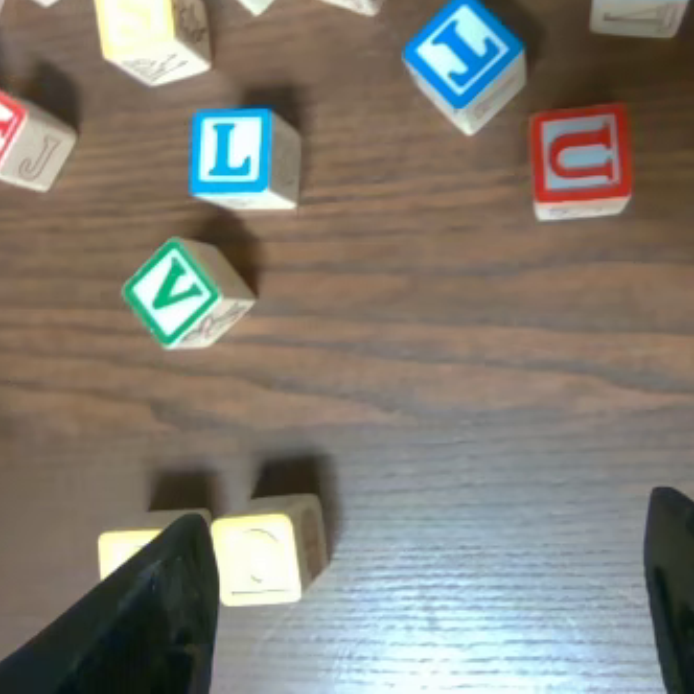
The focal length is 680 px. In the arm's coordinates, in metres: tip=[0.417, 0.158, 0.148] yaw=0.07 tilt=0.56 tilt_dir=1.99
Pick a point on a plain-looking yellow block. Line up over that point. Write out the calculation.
Plain-looking yellow block: at (272, 550)
Going straight down, the gripper lands at: (500, 450)
Error right in the image ≈ -0.075 m
Error up in the image ≈ -0.034 m
Image right, in the arm's axes = (cos(yaw), sin(yaw)) = (cos(0.07), sin(0.07)) = (0.998, 0.070)
Image up, in the arm's axes = (-sin(yaw), cos(yaw)) = (-0.070, 0.998)
Move = error right × image right + error up × image up = -0.075 × (0.998, 0.070) + (-0.034) × (-0.070, 0.998) = (-0.072, -0.039) m
Target = tip + move = (0.417, 0.158) + (-0.072, -0.039) = (0.345, 0.119) m
Distance to move = √((-0.072)² + (-0.039)²) = 0.082 m
Lined up already (within 0.02 m)? 0.082 ≥ 0.02, so no
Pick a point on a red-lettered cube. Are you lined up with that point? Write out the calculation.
Red-lettered cube: at (577, 136)
Going straight down, the gripper lands at: (500, 450)
Error right in the image ≈ 0.027 m
Error up in the image ≈ 0.101 m
Image right, in the arm's axes = (cos(yaw), sin(yaw)) = (cos(0.07), sin(0.07)) = (0.998, 0.070)
Image up, in the arm's axes = (-sin(yaw), cos(yaw)) = (-0.070, 0.998)
Move = error right × image right + error up × image up = 0.027 × (0.998, 0.070) + 0.101 × (-0.070, 0.998) = (0.020, 0.103) m
Target = tip + move = (0.417, 0.158) + (0.020, 0.103) = (0.437, 0.261) m
Distance to move = √(0.020² + 0.103²) = 0.105 m
Lined up (within 0.02 m)? 0.105 ≥ 0.02, so no
